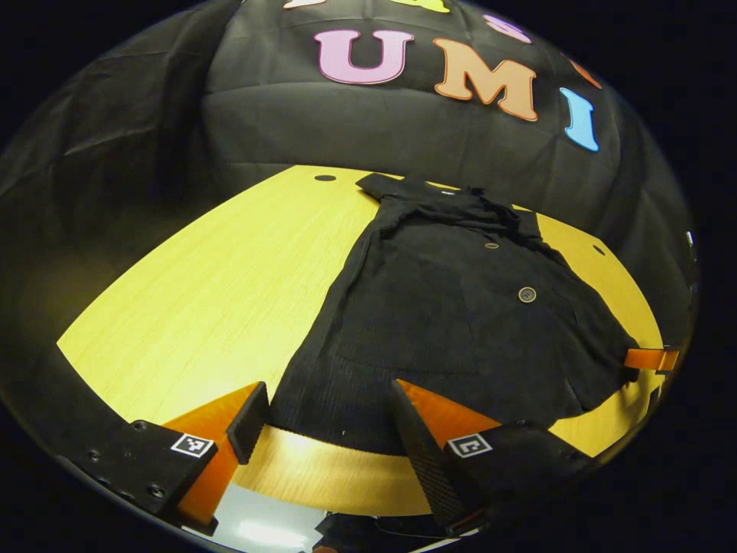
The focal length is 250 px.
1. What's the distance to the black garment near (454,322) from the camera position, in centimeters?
20.0cm.
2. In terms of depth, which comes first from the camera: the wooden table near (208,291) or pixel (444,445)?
Pixel (444,445).
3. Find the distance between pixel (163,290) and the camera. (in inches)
7.5in.
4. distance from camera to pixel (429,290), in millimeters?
229mm.
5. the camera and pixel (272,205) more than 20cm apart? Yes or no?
Yes.
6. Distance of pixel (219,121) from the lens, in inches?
21.6in.
